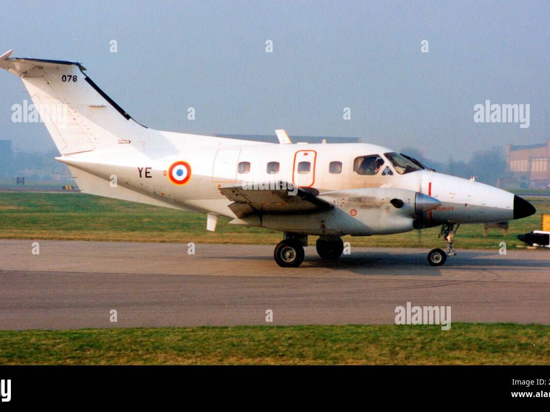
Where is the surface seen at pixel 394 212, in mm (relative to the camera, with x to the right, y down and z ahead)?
(3072, 174, 15863)

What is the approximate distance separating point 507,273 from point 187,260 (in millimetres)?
9020

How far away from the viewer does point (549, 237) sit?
23.0 meters

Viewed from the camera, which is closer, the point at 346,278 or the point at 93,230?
the point at 346,278

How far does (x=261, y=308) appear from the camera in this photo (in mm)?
11405

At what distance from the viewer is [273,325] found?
9.87 m

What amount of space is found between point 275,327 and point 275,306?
6.51 ft

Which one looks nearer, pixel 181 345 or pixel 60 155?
pixel 181 345

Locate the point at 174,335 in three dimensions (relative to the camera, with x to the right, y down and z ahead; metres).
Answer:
(-1.47, 1.89, 8.95)

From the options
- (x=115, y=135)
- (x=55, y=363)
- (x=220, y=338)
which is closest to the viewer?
(x=55, y=363)

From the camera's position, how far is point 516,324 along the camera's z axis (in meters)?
9.99

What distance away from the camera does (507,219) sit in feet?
54.3

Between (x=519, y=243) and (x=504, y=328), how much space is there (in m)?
16.5

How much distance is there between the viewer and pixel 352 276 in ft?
51.1

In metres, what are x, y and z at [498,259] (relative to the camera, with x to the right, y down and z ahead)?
(7.01, 1.69, 19.31)

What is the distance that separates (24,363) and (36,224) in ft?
88.2

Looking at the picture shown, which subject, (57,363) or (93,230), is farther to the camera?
(93,230)

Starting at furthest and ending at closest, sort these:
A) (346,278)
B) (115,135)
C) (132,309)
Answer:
1. (115,135)
2. (346,278)
3. (132,309)

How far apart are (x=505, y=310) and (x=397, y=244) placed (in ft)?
41.9

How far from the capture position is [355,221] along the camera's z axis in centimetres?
1619

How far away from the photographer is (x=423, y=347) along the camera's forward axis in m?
8.49

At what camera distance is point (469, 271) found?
54.0 feet

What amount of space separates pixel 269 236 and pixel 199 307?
16.1 m
